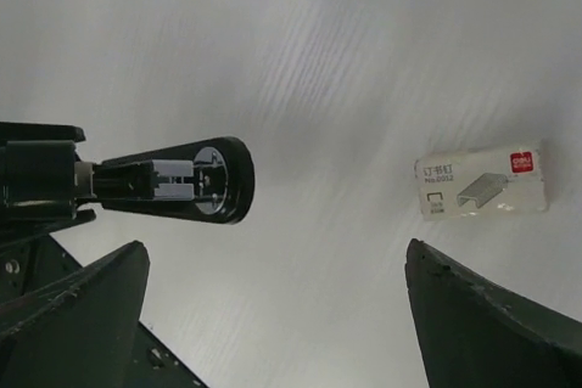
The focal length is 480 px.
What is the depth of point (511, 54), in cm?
21.2
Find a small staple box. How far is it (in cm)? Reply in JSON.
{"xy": [498, 180], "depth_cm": 20.7}
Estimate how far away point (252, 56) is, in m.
0.286
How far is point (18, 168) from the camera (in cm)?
15.4
